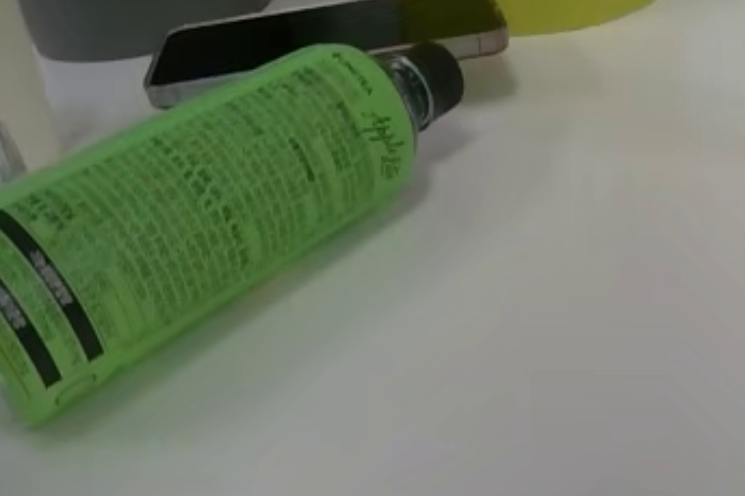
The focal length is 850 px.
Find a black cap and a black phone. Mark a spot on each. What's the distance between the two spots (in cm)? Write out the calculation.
Black cap: at (440, 70), depth: about 33.7 cm
Black phone: at (468, 16), depth: about 39.1 cm
Difference in the image plane: about 4.1 cm
Depth difference = 39.1 - 33.7 = 5.4 cm
Total distance = sqrt(difference in the image plane^2 + depth difference^2) = sqrt(4.1^2 + 5.4^2) = 6.8 cm
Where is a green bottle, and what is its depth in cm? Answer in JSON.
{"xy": [83, 271], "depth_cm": 23.1}
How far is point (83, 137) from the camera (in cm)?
42.5
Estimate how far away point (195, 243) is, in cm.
25.2
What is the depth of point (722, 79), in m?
0.40
